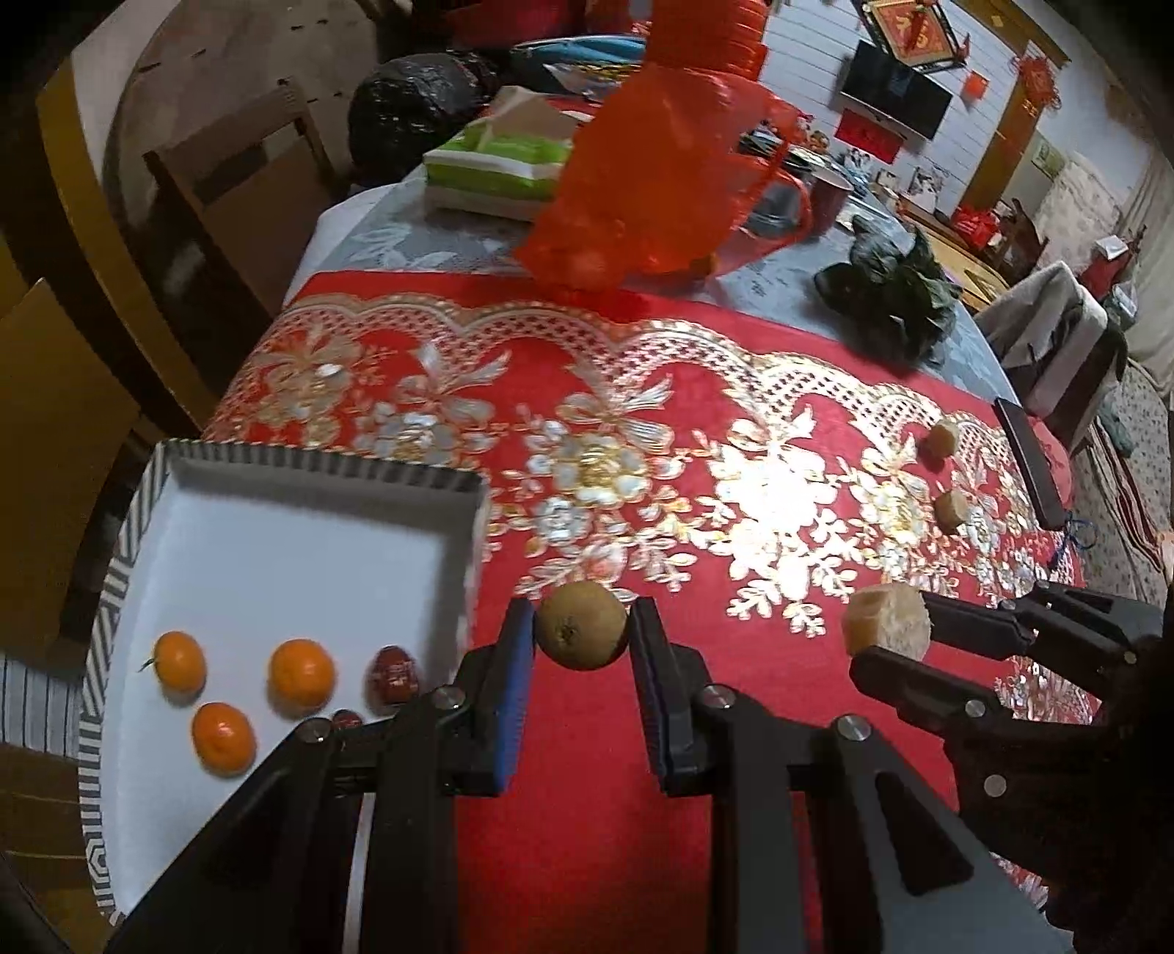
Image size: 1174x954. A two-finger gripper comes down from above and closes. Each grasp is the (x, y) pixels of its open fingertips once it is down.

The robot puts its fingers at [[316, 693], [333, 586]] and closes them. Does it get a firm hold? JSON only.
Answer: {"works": false, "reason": "finger_hits_object"}

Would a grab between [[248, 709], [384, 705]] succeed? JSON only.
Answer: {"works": false, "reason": "slips"}

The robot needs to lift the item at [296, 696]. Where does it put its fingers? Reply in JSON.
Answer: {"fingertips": [[303, 729], [321, 622]]}

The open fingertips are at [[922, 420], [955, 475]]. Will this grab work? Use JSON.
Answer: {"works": true}

